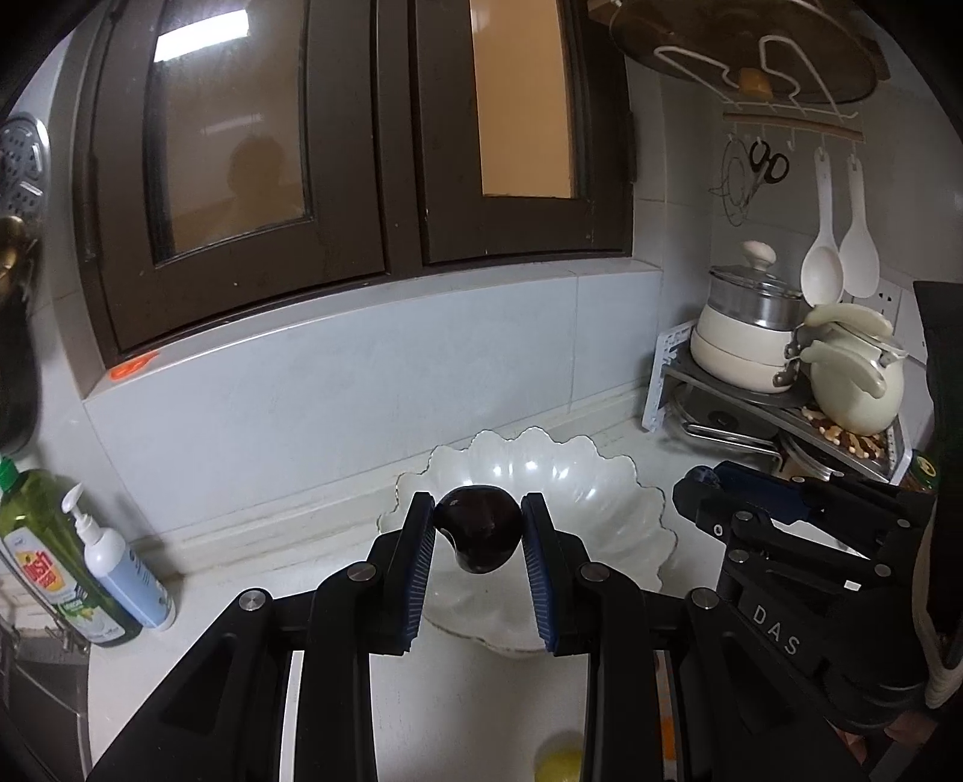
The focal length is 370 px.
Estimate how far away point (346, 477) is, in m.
0.408
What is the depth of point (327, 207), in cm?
32.8
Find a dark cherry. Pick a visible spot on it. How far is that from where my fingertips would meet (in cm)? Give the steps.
Where the fingertips would meet: pixel (476, 505), depth ~ 13.1 cm
Dark cherry: pixel (479, 520), depth ~ 11.0 cm
Ahead = object depth - fingertip depth = 11.0 - 13.1 = -2.1 cm
Right of the fingertips ~ 0.1 cm
Down from the fingertips ~ -0.1 cm
Total distance = sqrt(ahead**2 + right**2 + down**2) = sqrt((-2.1)**2 + 0.1**2 + (-0.1)**2) = 2.1 cm
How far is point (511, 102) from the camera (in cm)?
36.1
